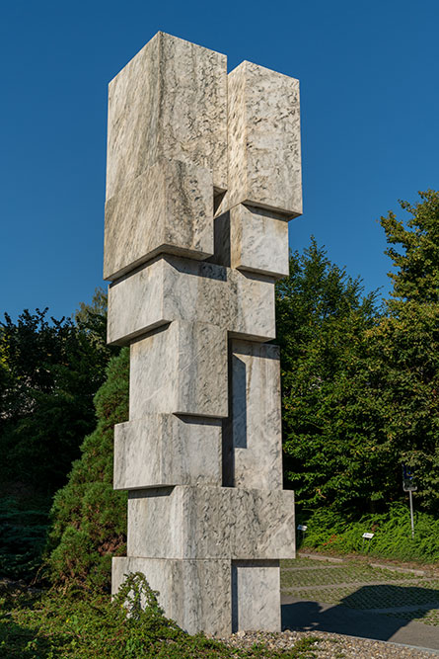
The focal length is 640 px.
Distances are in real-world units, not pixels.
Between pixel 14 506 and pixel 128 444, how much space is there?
40.4 ft

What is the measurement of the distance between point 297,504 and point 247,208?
16.8 m

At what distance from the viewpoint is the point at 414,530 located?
16.9m

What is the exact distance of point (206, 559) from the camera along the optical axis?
4.65m

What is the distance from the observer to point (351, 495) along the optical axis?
19062 millimetres

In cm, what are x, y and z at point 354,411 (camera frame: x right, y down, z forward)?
(407, 247, 1923)

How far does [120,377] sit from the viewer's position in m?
9.33

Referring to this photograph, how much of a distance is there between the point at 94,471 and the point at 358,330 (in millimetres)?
14017

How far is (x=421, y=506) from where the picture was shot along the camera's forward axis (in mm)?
17922

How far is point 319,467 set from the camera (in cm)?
2014

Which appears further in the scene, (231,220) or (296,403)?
(296,403)

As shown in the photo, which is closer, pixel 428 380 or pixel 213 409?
pixel 213 409

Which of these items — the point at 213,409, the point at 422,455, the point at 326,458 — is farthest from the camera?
the point at 326,458

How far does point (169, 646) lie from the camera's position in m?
4.05

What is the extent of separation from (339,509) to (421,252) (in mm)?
8211

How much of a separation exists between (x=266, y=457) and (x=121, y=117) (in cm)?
336

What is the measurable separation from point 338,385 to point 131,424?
51.7ft

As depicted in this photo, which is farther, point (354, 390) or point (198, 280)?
point (354, 390)

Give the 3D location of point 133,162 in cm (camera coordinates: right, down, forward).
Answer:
(-76, -147, 564)

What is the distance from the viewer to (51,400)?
18.2 metres

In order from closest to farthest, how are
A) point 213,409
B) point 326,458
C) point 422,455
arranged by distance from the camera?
1. point 213,409
2. point 422,455
3. point 326,458

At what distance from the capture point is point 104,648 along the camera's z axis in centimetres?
396

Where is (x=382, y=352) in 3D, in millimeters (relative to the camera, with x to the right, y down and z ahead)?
(4618, 644, 18109)
